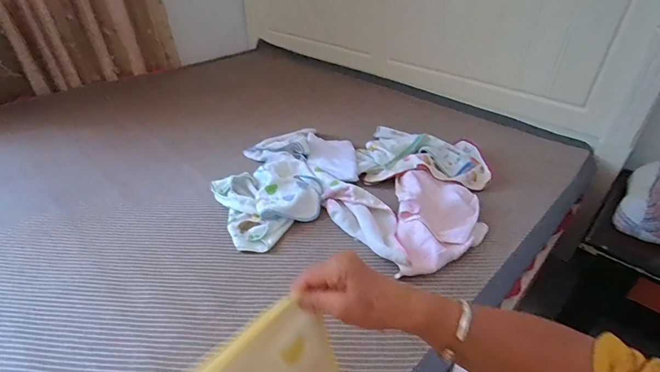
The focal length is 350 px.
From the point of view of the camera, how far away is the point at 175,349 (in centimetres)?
61.0

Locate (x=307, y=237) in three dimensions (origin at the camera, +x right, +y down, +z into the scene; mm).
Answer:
(-53, 120, 827)

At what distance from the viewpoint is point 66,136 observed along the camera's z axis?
125.4 centimetres

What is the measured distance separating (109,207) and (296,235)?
0.502m

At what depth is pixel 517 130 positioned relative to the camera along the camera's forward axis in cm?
124.4

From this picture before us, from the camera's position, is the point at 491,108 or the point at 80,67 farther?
the point at 80,67

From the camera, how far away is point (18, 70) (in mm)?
1449

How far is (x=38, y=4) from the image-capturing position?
1414 mm

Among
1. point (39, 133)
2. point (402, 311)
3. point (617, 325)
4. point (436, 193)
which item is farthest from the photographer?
point (39, 133)

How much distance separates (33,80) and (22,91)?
0.064m

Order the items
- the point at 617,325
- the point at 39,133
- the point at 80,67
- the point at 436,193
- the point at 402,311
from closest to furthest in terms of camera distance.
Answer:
the point at 402,311 → the point at 436,193 → the point at 617,325 → the point at 39,133 → the point at 80,67

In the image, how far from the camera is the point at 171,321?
26.35 inches

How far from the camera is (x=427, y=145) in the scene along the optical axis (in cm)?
109.5

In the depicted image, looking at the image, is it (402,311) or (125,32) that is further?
(125,32)

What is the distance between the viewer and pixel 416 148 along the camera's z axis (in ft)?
3.612

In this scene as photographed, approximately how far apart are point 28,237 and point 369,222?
789mm

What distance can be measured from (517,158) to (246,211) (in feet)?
3.040

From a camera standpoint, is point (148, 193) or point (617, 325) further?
point (617, 325)

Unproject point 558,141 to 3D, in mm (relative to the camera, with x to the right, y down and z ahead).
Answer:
(764, -150, 1187)

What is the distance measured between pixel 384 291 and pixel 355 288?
1.14 inches

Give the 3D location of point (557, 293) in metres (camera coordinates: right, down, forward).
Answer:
(0.752, 0.356, 1.171)

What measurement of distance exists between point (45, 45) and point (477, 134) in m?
1.789

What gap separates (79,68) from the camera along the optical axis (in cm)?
160.4
